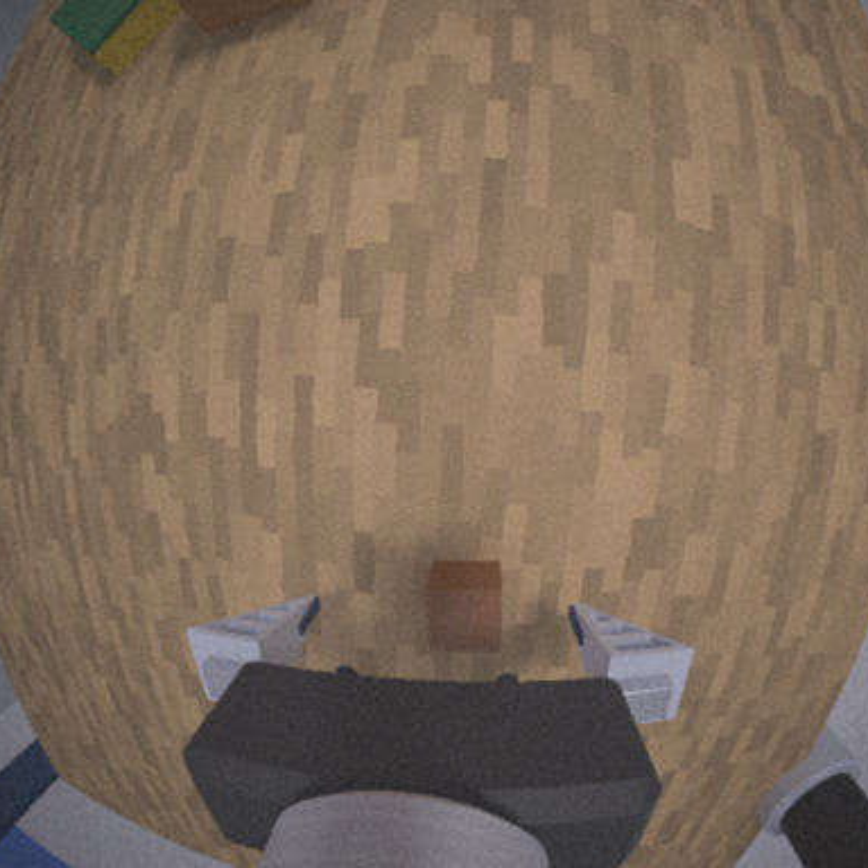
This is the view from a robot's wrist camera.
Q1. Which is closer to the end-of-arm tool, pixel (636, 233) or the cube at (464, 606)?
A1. The cube at (464, 606)

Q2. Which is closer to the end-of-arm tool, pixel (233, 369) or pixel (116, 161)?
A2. Pixel (233, 369)

